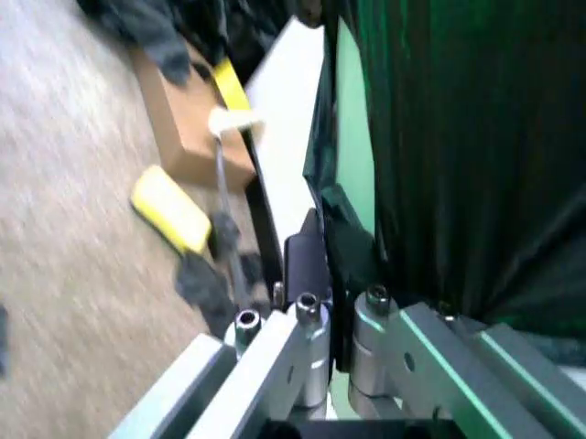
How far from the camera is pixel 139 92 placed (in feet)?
1.822

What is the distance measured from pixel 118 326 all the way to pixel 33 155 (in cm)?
18.8

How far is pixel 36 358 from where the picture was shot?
10.53 inches

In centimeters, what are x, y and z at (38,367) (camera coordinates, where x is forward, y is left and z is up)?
(26.5, 22.8, -10.0)

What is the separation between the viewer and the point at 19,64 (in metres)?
0.388

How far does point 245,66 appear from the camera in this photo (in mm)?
769

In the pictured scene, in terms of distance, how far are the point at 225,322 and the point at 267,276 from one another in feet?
0.459

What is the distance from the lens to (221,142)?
1.850 ft

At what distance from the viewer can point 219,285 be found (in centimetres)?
47.0

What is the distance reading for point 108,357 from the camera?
0.316 metres

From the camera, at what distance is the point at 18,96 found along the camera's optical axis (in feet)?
1.208

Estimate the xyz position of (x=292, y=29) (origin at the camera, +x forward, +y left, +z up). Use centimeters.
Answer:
(67.7, -0.7, 33.0)

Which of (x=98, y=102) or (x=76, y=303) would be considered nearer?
(x=76, y=303)

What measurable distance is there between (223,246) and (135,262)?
146mm

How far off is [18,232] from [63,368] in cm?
12.0

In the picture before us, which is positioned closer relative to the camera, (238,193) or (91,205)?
(91,205)

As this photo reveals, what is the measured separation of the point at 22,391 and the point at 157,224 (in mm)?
216

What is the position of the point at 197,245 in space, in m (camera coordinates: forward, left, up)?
(0.456, 0.142, -0.029)

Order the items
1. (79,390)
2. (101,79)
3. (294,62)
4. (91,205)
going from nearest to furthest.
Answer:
1. (79,390)
2. (91,205)
3. (101,79)
4. (294,62)

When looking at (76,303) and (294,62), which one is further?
(294,62)

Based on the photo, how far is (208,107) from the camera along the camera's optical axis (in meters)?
0.600

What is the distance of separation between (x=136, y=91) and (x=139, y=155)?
12.7cm

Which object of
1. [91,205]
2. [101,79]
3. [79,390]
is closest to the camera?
[79,390]
